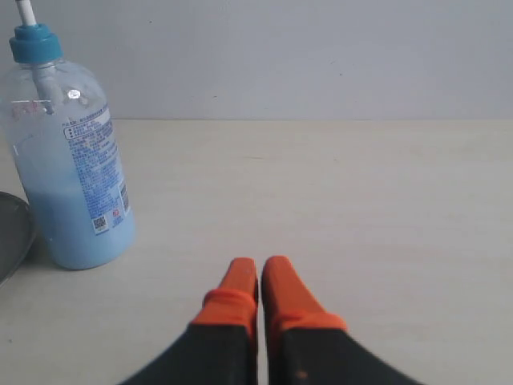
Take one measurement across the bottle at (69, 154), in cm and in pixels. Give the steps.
Real size: about 20.0 cm
Edges: (21, 24), (108, 261)
Size in the image = sqrt((108 - 21)^2 + (261 - 24)^2) = 252 px
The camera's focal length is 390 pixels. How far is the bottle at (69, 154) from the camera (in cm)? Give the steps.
Distance from the camera = focal length * real size / size in the image = 390 * 20.0 / 252 = 31.0 cm
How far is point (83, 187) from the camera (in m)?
0.31
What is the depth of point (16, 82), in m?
0.28
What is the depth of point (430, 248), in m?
0.39
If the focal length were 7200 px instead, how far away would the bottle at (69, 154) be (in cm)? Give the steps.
Distance from the camera = focal length * real size / size in the image = 7200 * 20.0 / 252 = 571.4 cm
